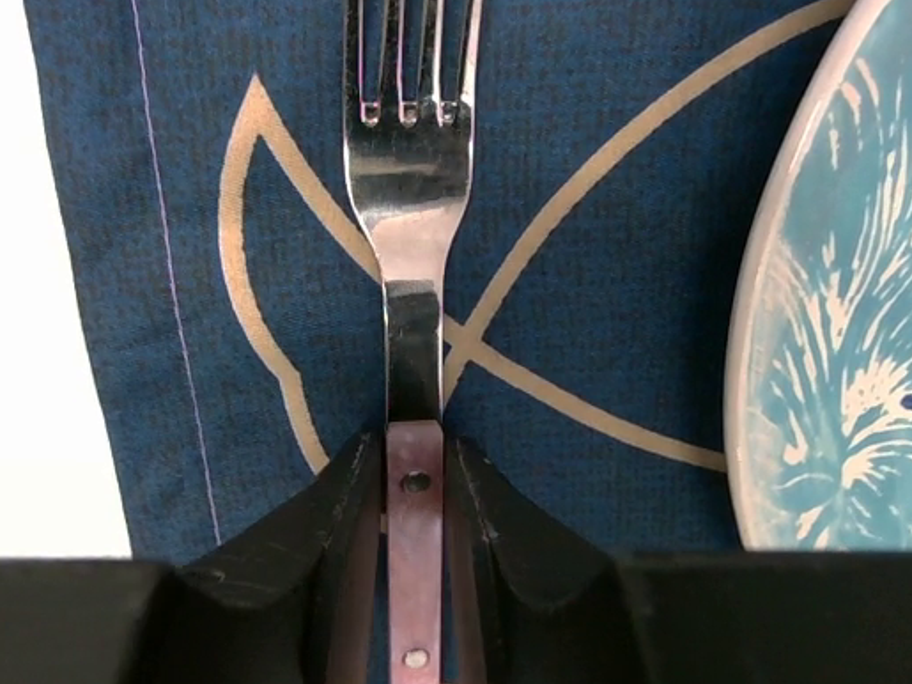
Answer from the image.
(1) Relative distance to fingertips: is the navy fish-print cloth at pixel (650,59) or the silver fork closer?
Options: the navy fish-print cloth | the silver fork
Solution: the silver fork
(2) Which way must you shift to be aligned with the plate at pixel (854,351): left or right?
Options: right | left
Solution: right
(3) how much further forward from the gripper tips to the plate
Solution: 8 mm.
